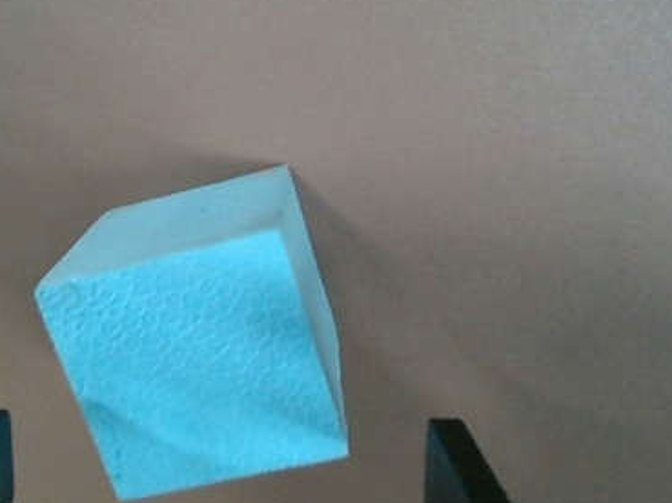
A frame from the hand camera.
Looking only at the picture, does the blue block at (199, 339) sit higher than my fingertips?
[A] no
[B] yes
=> [B] yes
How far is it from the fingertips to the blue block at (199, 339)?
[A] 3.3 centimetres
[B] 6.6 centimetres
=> [A] 3.3 centimetres
